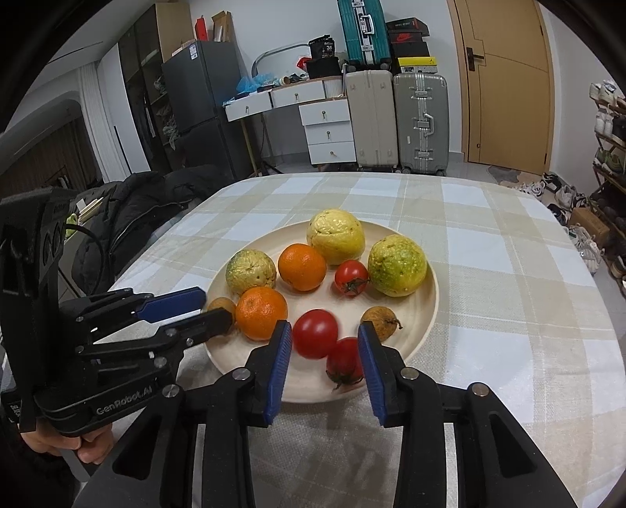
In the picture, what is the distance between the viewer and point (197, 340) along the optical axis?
0.132 metres

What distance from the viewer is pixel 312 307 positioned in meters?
0.201

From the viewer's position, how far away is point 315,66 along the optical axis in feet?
3.921

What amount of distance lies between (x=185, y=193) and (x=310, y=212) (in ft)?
2.015

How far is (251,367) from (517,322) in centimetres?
20.3

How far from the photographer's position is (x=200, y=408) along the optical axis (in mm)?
64

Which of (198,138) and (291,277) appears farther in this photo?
(198,138)

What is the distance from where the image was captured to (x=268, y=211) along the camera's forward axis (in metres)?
0.364

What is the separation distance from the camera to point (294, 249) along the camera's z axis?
197mm

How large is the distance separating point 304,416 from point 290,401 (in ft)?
0.094

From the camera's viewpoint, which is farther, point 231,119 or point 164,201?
point 231,119

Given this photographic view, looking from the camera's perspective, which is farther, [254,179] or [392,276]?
[254,179]

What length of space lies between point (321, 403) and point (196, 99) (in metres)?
2.260

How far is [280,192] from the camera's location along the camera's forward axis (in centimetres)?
42.0

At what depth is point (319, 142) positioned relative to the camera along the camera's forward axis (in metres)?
1.542

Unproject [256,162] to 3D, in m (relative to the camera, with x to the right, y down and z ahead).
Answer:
(-0.631, -1.010, 2.018)

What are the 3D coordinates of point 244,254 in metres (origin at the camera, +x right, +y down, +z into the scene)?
(-0.068, -0.014, 0.197)

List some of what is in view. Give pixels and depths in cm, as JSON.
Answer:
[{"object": "black jacket", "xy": [133, 211], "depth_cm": 53.7}, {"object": "cream plate", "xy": [425, 309], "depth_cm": 16.4}, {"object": "red tomato", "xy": [315, 333], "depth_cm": 13.7}]
